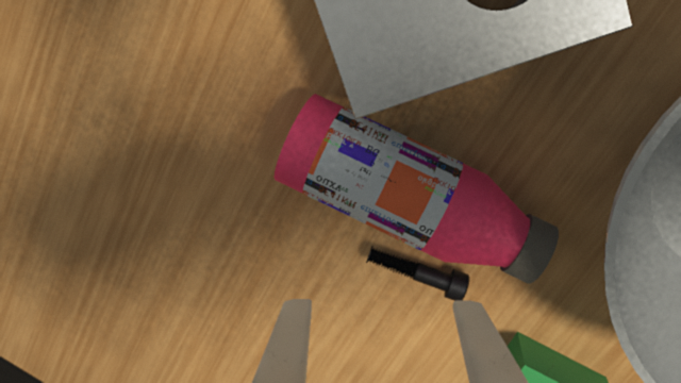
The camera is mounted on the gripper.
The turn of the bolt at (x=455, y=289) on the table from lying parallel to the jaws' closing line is 17°.
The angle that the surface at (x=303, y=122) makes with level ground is 35°.
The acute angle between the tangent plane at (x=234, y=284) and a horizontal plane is 0°.
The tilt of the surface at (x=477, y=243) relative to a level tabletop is 22°.
